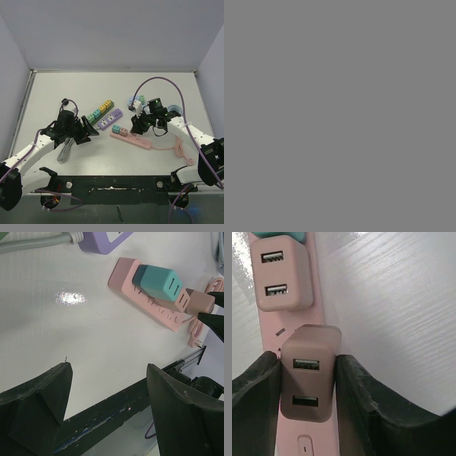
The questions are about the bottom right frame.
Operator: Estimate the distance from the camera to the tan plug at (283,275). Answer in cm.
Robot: 15.5
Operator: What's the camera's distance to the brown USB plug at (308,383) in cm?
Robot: 13.4
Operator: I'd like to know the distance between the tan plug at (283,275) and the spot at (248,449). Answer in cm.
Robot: 9.8
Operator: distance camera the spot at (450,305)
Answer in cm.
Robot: 22.1
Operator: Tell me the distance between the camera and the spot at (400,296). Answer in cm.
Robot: 22.3
